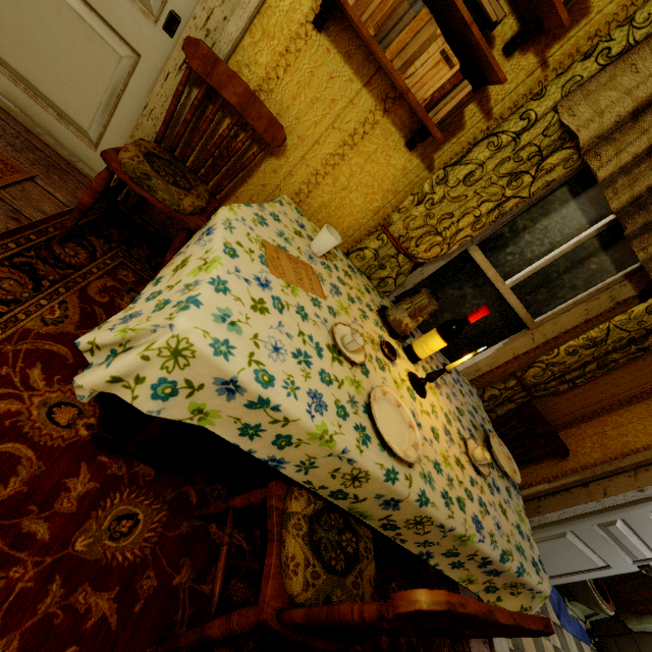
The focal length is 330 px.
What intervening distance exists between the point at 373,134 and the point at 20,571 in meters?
2.24

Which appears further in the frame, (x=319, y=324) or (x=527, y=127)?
(x=527, y=127)

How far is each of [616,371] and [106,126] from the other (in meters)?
3.83

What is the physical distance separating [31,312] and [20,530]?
831mm

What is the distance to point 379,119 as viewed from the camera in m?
1.70

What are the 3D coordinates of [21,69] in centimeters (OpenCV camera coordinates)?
(-166, -140, 178)

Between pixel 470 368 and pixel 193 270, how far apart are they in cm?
224

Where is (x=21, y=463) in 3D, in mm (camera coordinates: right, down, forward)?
(-1019, 459, 1093)

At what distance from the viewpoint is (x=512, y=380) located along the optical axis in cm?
244

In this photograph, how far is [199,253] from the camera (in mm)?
1098

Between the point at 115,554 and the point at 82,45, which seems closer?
the point at 115,554

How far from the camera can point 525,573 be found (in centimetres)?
139

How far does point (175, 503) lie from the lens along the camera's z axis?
4.46ft

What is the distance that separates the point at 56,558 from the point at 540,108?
2544mm

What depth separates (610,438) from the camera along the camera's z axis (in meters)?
2.59

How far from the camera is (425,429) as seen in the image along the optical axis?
144 cm

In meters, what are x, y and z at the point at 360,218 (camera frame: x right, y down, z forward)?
(0.21, -0.66, 2.00)

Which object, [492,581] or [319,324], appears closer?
[319,324]

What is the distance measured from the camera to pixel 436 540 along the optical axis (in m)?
1.25

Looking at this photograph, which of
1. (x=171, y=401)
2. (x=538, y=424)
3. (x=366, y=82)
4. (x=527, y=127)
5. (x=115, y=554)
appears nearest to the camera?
(x=171, y=401)

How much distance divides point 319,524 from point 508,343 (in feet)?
6.52

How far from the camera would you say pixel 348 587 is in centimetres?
103

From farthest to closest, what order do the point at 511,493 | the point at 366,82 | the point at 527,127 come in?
the point at 511,493 > the point at 366,82 > the point at 527,127
